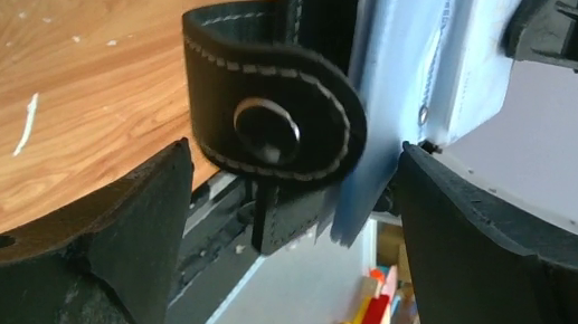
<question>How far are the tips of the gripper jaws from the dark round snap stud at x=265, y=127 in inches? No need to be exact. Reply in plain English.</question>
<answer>Close to 3in.</answer>
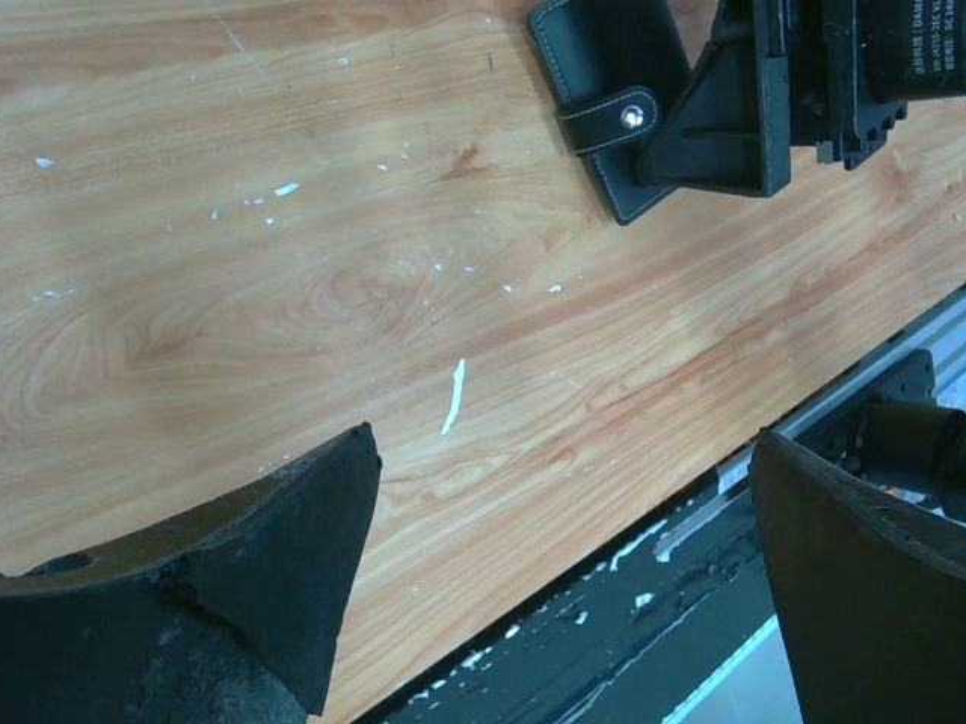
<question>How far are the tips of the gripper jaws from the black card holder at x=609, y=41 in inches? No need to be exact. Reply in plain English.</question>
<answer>Close to 9in.</answer>
